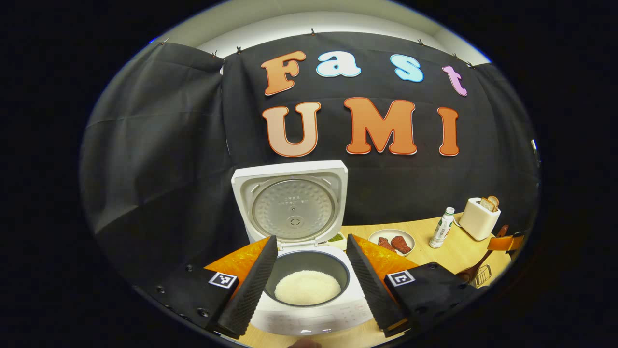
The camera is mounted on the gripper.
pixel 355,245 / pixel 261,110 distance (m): 0.879
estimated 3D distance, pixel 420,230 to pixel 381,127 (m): 0.586
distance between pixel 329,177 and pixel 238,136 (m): 0.775
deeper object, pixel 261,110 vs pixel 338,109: pixel 261,110
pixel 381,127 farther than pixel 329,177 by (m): 0.310
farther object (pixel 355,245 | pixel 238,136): pixel 238,136
